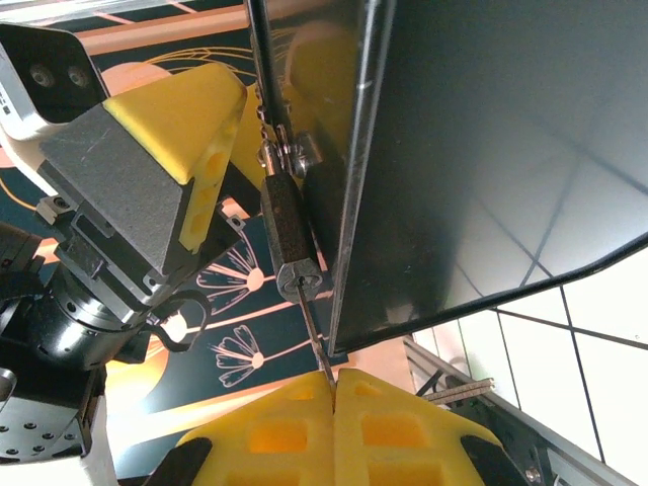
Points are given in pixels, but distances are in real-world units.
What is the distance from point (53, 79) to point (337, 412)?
18.7 centimetres

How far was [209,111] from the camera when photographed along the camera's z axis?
127 mm

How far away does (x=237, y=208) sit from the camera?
9.06 inches

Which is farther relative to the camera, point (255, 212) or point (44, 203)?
point (255, 212)

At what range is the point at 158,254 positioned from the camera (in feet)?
0.444

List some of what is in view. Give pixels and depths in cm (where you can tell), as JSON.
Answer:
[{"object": "box", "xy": [486, 153]}, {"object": "key", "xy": [316, 339]}, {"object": "padlock", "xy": [289, 233], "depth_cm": 12.9}]

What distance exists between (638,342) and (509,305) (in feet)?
0.423

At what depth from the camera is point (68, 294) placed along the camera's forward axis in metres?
0.197

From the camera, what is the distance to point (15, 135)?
0.169 meters

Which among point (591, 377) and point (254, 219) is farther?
point (254, 219)

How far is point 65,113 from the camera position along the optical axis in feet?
0.568

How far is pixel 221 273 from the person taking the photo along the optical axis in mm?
730

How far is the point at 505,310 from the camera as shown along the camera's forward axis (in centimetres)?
36.6

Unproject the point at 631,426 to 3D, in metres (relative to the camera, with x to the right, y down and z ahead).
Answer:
(0.193, 0.112, 0.248)

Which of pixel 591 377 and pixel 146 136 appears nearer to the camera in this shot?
pixel 146 136

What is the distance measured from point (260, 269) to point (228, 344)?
0.487 ft

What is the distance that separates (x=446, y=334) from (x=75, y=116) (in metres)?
0.483

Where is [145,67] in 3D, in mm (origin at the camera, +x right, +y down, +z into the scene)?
(-327, -330, 727)
